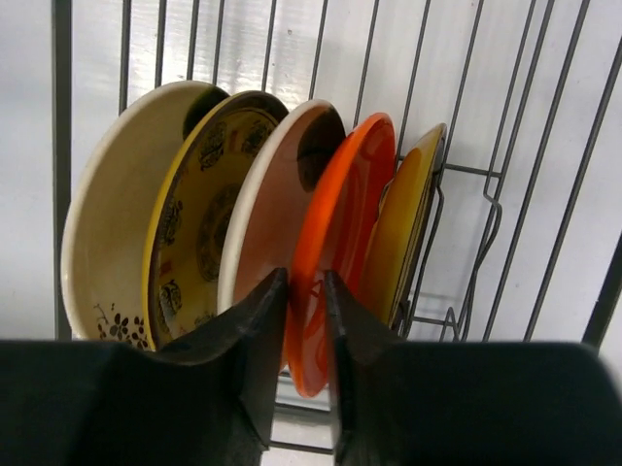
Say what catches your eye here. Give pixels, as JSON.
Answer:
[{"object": "wire dish rack", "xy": [544, 146]}]

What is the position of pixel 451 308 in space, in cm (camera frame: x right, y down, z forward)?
(10.0, 5.9, 28.8)

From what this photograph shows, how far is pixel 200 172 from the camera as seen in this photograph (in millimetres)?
162

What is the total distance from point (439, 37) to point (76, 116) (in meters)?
0.250

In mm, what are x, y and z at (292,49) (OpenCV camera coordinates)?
(-18, -118, 248)

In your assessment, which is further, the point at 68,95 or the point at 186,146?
the point at 68,95

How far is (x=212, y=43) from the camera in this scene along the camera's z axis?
0.248 meters

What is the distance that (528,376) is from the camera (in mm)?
32

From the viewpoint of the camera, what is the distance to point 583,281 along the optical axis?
0.930ft

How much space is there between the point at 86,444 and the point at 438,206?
0.846 feet

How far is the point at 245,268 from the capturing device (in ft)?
0.460

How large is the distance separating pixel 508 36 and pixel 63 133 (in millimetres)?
307

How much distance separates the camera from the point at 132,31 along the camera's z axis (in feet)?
0.808

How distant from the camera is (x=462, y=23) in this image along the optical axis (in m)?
0.243

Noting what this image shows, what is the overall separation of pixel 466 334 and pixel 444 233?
3.16 inches

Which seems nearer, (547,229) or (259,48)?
(259,48)

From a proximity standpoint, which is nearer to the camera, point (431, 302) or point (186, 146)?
point (186, 146)

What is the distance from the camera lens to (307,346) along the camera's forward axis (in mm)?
153
